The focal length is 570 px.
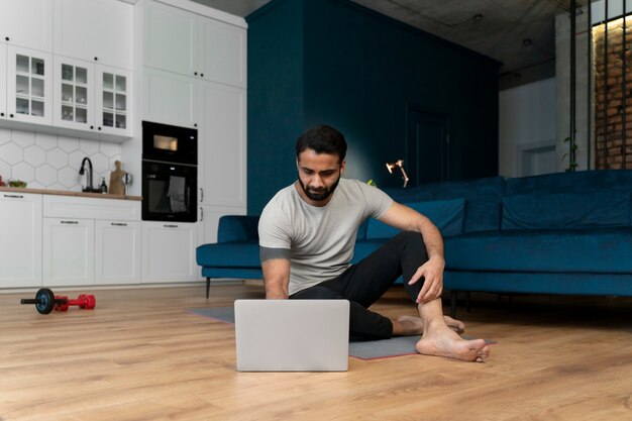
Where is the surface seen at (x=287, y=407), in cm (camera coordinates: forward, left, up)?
(128, 6, -44)

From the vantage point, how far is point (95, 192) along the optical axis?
18.0 ft

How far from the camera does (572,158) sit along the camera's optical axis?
558cm

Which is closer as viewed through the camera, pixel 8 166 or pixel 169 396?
pixel 169 396

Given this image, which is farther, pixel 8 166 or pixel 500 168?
pixel 500 168

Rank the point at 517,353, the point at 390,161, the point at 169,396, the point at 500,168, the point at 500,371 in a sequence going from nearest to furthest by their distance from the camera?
1. the point at 169,396
2. the point at 500,371
3. the point at 517,353
4. the point at 390,161
5. the point at 500,168

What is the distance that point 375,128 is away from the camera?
6.40m

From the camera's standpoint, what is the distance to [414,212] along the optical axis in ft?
6.98

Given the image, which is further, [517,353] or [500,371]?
[517,353]

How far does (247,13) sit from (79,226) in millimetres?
2958

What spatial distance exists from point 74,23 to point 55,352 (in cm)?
431

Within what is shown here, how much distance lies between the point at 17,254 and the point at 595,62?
19.5 ft

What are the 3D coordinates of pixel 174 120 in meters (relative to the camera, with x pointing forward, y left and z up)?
(5.84, 1.45, 0.92)

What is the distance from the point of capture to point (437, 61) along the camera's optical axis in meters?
7.21

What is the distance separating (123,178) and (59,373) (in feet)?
14.0

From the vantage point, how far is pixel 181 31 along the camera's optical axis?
5938mm

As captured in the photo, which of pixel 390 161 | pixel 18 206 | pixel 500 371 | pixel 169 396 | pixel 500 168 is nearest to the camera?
pixel 169 396

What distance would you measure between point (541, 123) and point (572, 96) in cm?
373

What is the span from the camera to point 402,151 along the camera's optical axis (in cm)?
674

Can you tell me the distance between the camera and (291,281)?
210 centimetres

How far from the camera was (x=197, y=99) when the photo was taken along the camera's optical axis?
19.8ft

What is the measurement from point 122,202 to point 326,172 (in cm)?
400

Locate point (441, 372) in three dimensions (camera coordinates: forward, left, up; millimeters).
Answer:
(1651, -363, -467)
